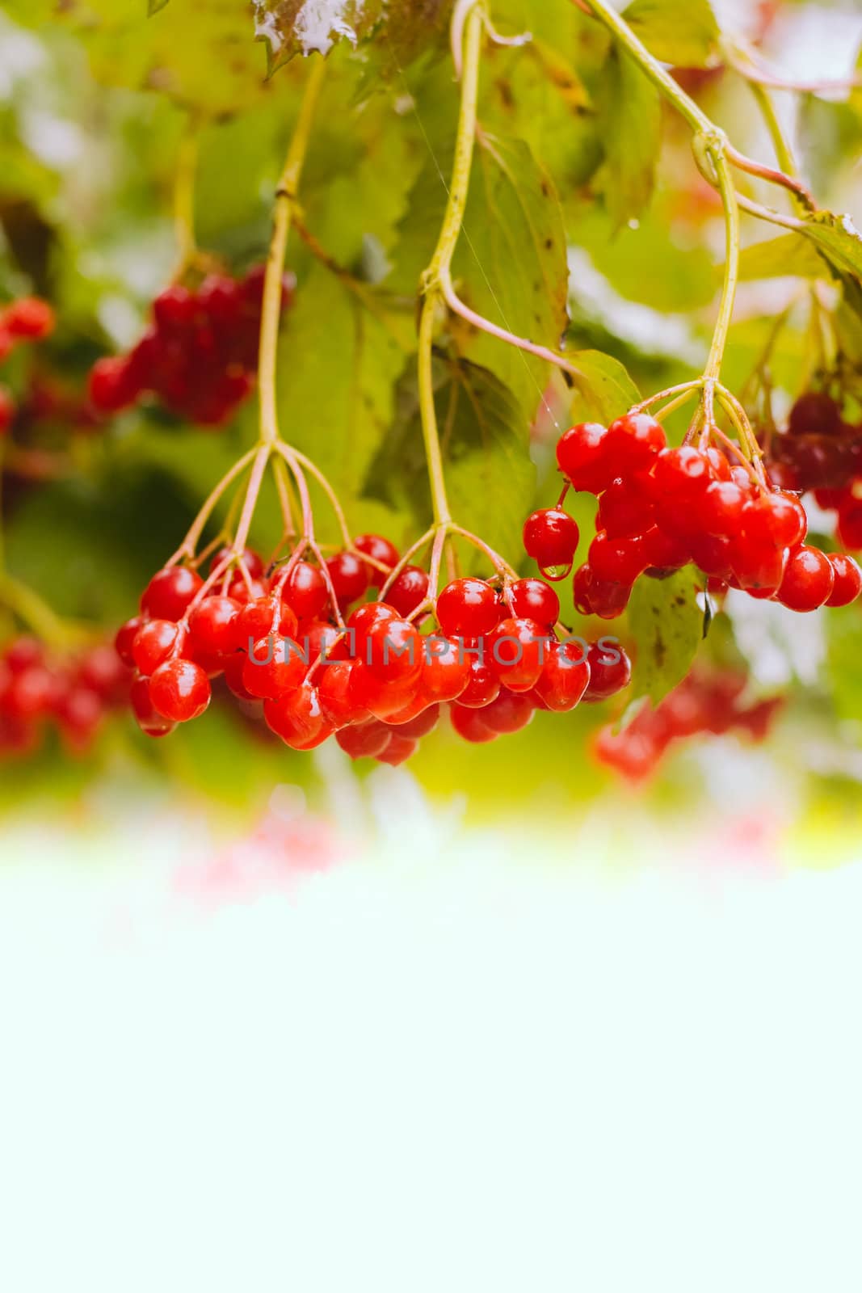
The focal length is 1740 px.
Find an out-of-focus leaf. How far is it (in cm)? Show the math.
Pixel: (338, 381)
Edge pixels: (327, 271), (330, 532)
Size in the image = √((330 - 327)² + (532 - 271)²) = 261 px
Physical size ≈ 4.9 cm
Depth = focal length · physical size / size in the image = 1740 · 4.9 / 261 = 32.7 cm
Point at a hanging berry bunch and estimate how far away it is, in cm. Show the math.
Pixel: (193, 351)
Edge pixels: (99, 413), (291, 278)
Size in the image = √((291 - 99)² + (413 - 278)²) = 235 px
Physical size ≈ 4.9 cm
Depth = focal length · physical size / size in the image = 1740 · 4.9 / 235 = 36.3 cm
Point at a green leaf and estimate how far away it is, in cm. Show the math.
Pixel: (498, 260)
Edge pixels: (477, 149), (531, 415)
Size in the image = √((531 - 477)² + (415 - 149)²) = 271 px
Physical size ≈ 4.4 cm
Depth = focal length · physical size / size in the image = 1740 · 4.4 / 271 = 28.3 cm
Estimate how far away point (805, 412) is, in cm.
29.6
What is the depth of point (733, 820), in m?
0.47
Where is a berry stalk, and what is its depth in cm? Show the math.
Pixel: (277, 256)
Edge pixels: (261, 443), (319, 58)
Size in the image = √((319 - 261)² + (443 - 58)²) = 389 px
Physical size ≈ 6.5 cm
Depth = focal length · physical size / size in the image = 1740 · 6.5 / 389 = 29.1 cm
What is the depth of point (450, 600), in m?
0.24
